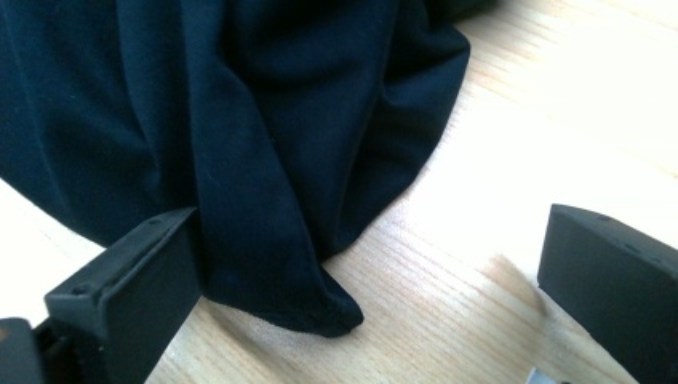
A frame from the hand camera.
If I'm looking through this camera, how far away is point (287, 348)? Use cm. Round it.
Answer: 9 cm
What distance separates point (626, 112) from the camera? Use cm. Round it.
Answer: 13 cm
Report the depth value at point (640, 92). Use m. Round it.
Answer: 0.13 m
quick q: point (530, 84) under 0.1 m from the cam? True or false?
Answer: False
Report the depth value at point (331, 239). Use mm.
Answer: 90 mm
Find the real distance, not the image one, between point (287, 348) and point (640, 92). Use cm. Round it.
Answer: 16 cm
